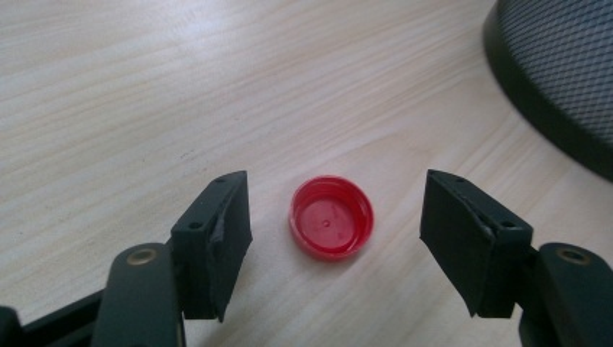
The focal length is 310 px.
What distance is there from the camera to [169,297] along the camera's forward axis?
2.15 inches

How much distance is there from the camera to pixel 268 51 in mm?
174

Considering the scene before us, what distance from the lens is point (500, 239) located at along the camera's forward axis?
68 millimetres

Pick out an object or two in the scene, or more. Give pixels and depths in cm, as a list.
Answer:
- red bottle cap [331, 217]: 13.2 cm

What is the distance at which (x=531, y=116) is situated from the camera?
176 mm

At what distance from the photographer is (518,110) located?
183mm

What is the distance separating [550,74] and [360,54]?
10.0cm

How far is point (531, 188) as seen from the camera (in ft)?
0.518

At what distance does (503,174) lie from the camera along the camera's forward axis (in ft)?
0.523

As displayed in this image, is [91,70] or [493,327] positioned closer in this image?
[493,327]

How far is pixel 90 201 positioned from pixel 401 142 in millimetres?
140

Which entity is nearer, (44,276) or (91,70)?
(44,276)

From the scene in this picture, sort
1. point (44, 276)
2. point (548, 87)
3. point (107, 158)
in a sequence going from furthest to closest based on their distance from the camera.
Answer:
point (548, 87) → point (107, 158) → point (44, 276)

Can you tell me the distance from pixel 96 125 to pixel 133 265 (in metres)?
0.102

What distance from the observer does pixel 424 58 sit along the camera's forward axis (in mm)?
192

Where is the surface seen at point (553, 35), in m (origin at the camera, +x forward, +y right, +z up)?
(0.158, 0.125, 0.070)

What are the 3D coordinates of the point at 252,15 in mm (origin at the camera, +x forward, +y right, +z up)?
(187, -33, 95)

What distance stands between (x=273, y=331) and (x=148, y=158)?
0.087 metres
